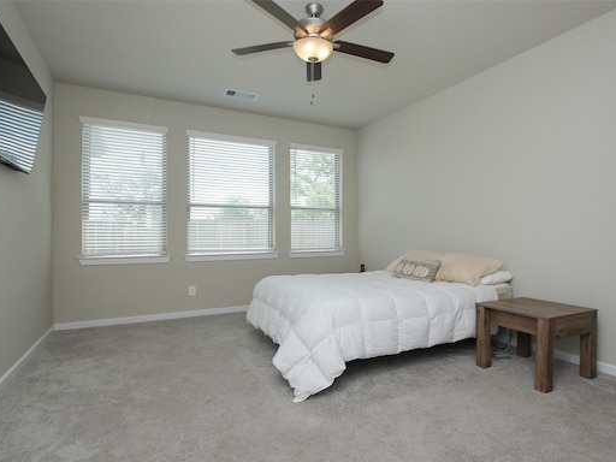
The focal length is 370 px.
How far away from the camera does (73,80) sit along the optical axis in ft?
13.9

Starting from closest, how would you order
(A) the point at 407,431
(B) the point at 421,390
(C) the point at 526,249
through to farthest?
(A) the point at 407,431 < (B) the point at 421,390 < (C) the point at 526,249

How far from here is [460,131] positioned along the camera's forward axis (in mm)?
4065

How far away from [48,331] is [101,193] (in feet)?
5.20

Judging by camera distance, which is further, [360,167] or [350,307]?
[360,167]

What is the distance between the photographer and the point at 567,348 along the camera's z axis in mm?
2998

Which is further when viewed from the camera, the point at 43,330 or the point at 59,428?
the point at 43,330

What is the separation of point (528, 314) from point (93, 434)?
2.80 metres

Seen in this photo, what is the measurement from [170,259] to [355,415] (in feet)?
11.0

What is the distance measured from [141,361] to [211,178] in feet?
8.39

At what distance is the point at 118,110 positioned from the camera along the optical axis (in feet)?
14.9

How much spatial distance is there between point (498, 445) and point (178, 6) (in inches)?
138

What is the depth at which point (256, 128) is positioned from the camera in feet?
17.3

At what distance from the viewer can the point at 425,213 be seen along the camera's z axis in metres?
4.56

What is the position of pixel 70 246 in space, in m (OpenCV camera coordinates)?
(-2.66, 0.17, 4.35)

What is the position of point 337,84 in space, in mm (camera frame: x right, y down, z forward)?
(338, -1645, 4175)

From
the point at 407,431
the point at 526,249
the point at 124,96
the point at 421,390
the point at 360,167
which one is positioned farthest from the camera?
the point at 360,167

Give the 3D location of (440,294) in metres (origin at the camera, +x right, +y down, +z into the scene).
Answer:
(1.12, 0.53, 3.08)

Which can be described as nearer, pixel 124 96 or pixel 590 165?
pixel 590 165

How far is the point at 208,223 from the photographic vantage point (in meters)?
5.04

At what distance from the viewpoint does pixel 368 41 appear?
3200 mm

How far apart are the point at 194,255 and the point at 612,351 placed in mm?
4407

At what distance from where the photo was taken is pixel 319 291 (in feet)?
9.84
